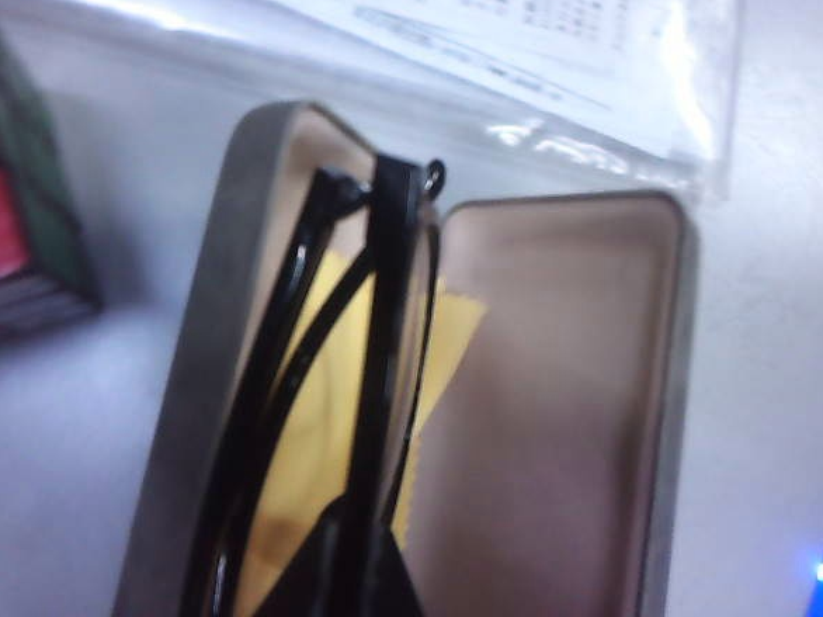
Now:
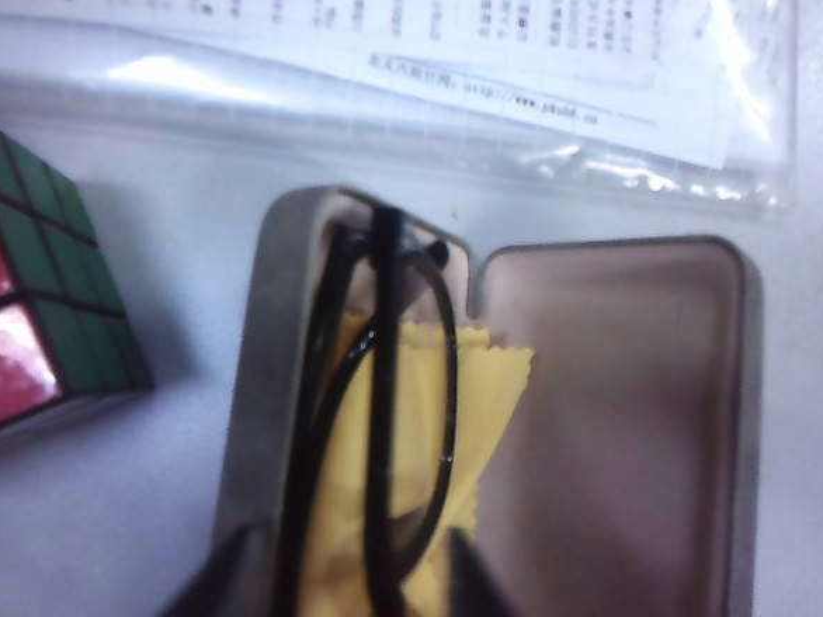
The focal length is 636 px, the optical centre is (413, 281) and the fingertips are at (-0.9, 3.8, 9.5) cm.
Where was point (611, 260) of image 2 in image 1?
[564, 215]
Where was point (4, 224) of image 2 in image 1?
out of view
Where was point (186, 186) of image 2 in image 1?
[155, 110]
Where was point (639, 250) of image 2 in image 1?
[592, 205]
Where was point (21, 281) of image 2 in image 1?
[1, 150]
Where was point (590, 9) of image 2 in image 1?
out of view
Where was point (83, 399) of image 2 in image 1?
[47, 282]
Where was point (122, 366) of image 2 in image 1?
[78, 271]
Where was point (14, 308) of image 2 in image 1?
out of view
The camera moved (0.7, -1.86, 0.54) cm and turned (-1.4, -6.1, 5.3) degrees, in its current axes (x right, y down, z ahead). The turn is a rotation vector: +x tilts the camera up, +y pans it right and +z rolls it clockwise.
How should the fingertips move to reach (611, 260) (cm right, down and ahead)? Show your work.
In image 1: (564, 215)
Lens distortion: small
With the camera's turn undone = (564, 215) rotated by (1.4, 6.1, -5.3) degrees = (630, 180)
Parallax in y = 180 − 260 = -80 px
Pixels from centre = 180 − 281 = -101 px
Depth = (focal length × move down − pixels from centre × move ahead) / parallax = (636 × (-1.86) − (-101) × 0.54) / (-80) = (-1182.96 − (-54.54)) / (-80) = -1128.42 / (-80) = 14.1 cm
Right of the camera = (x − centre x) × depth / focal length = (611 − 413) × 14.1 / 636 = 4.4 cm
Down from the camera = (y − centre y) × depth / focal length = (260 − 281) × 14.1 / 636 = -0.5 cm
Offset = (right, down, depth) − fingertips = (4.4, -0.5, 14.1) − (-0.9, 3.8, 9.5) = (5.3, -4.3, 4.6) cm
Between the fingers? no
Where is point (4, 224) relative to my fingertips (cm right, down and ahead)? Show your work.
In image 1: out of view, so can't triangulate
Depth by eye ≈ 11.0 cm
Right of the camera = (x − centre x) × depth / focal length = (4 − 413) × 11.0 / 636 = -7.1 cm
Down from the camera = (y − centre y) × depth / focal length = (224 − 281) × 11.0 / 636 = -1.0 cm
Offset = (right, down, depth) − fingertips = (-7.1, -1.0, 11.0) − (-0.9, 3.8, 9.5) = (-6.2, -4.8, 1.5) cm
Between the fingers? no
